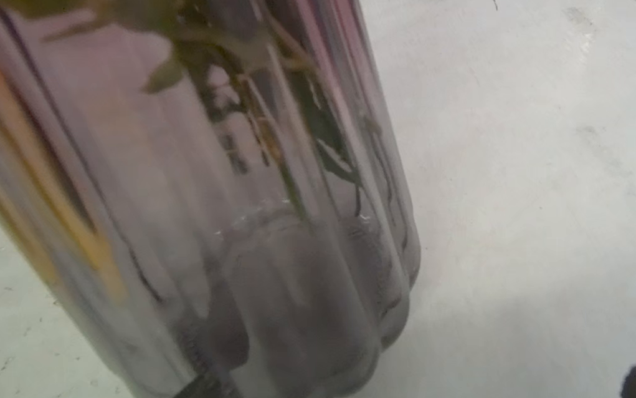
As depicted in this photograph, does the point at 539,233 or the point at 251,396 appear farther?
the point at 539,233

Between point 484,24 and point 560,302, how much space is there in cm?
19.4

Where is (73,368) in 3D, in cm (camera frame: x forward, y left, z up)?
(17.7, 8.0, -5.3)

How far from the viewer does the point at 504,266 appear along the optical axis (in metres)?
0.16

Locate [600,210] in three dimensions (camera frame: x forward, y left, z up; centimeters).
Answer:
(16.6, -12.6, -0.6)

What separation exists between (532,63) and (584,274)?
13.9cm

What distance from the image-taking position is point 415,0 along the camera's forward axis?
297mm

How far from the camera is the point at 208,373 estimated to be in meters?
0.11

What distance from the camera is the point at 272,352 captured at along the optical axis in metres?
0.11

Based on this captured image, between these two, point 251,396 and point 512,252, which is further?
point 512,252

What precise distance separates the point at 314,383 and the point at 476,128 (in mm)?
145

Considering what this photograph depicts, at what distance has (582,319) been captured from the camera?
0.14 meters

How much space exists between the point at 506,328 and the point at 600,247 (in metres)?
0.06

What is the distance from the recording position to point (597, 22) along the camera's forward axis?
249 millimetres

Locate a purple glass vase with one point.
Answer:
(217, 176)

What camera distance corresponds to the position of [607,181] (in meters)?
0.17

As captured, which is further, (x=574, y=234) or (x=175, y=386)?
(x=574, y=234)

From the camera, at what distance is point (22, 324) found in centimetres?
19.2
